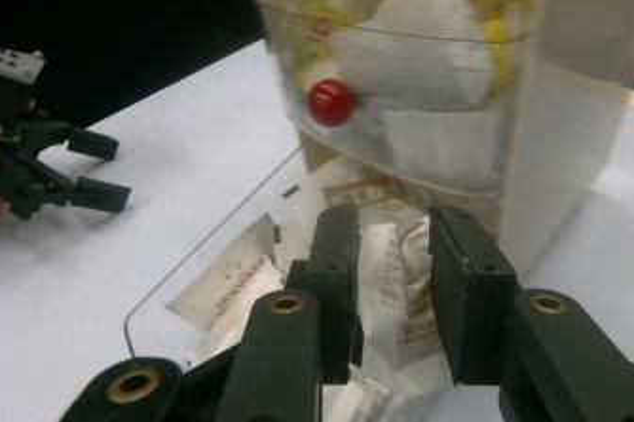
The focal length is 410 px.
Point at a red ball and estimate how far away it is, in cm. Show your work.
Position in the image: (329, 99)
Edges: (314, 86), (346, 118)
Apparent span = √((346 − 314)² + (118 − 86)²) = 45 px
Physical span ≈ 1.6 cm
Depth = focal length × physical span / apparent span = 410 × 1.6 / 45 = 14.6 cm
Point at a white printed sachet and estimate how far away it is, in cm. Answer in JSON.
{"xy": [399, 284], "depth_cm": 9.1}
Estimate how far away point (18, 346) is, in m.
0.254
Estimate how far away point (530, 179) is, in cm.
15.9
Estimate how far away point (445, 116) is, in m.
0.133
